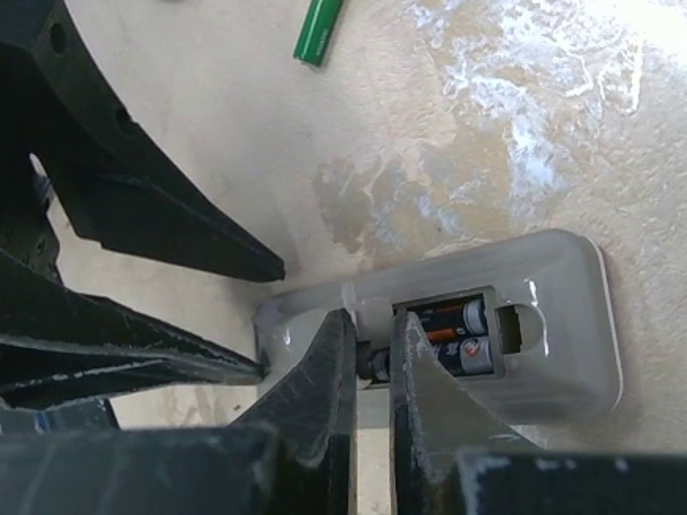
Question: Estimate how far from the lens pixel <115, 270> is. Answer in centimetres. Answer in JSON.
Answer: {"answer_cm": 34.0}

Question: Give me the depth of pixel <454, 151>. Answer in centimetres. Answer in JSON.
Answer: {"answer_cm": 19.6}

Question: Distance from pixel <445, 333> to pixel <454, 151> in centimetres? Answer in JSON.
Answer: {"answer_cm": 6.1}

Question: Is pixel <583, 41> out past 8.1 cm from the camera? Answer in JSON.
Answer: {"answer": true}

